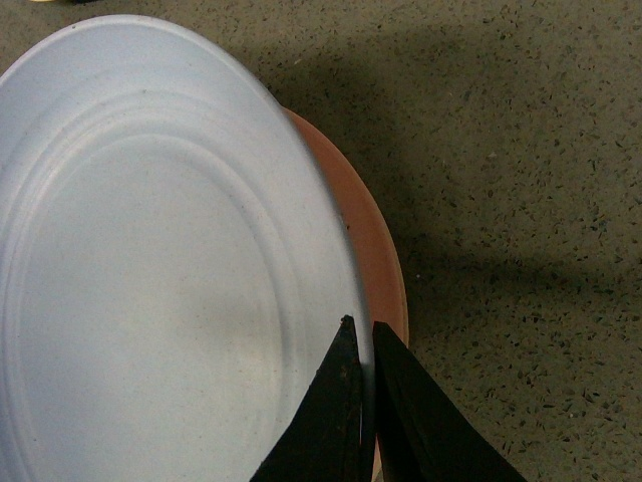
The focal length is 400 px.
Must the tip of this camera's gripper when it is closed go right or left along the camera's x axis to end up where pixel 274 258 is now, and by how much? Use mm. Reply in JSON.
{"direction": "left", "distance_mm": 22}

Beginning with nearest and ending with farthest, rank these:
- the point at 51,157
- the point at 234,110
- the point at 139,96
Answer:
the point at 234,110
the point at 139,96
the point at 51,157

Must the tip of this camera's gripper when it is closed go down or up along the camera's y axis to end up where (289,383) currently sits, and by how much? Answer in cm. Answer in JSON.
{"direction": "down", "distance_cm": 1.9}

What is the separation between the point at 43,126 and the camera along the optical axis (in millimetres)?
163

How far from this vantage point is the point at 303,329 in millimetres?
119

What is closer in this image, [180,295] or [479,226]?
[180,295]

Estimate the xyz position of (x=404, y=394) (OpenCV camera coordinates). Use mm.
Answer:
(15, 27, 73)

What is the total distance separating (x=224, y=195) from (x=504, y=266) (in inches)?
4.52

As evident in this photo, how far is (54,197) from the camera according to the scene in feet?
0.555

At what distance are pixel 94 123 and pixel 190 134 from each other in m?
0.049

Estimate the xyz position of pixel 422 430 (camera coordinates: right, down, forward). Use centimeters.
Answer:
(1.7, 3.0, 6.5)

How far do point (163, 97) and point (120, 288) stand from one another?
0.072 metres

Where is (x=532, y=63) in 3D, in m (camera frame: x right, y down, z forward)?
(0.094, -0.081, 0.176)

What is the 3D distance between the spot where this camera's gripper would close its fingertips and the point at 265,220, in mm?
47

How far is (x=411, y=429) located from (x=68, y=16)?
1.247 feet

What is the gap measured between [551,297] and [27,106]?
22.1cm

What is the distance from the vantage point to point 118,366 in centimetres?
14.8

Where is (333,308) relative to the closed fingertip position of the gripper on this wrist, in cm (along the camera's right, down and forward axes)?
(-0.4, -0.5, 1.0)

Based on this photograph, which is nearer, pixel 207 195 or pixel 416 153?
pixel 207 195

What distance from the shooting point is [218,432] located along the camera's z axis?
5.11 inches

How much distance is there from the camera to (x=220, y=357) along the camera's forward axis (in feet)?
0.428

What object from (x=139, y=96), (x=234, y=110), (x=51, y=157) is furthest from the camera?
(x=51, y=157)

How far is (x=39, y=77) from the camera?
15.0 cm

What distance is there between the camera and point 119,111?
0.496 feet

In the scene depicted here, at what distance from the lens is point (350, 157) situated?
19.8cm

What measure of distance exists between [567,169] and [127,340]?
18.5 centimetres

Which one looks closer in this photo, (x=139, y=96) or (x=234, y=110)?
(x=234, y=110)
